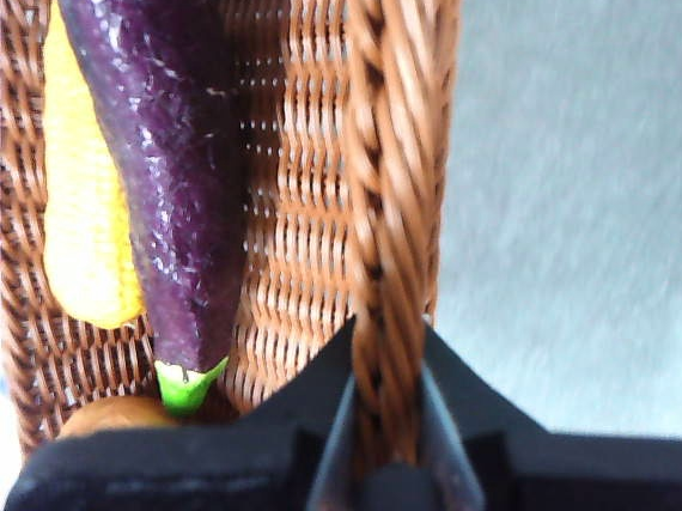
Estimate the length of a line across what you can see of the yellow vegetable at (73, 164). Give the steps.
Physical span ≈ 11.1 cm
Edge pixels: (50, 21), (101, 328)
Apparent span = sqrt((101 - 50)^2 + (328 - 21)^2) = 311 px
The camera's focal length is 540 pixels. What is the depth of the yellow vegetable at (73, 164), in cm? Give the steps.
Depth = focal length * physical span / apparent span = 540 * 11.1 / 311 = 19.3 cm
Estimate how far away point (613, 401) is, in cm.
29.9
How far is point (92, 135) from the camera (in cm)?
18.4
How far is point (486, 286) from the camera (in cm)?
32.0
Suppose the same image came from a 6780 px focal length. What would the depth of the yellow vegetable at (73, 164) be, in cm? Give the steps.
Depth = focal length * physical span / apparent span = 6780 * 11.1 / 311 = 242.0 cm
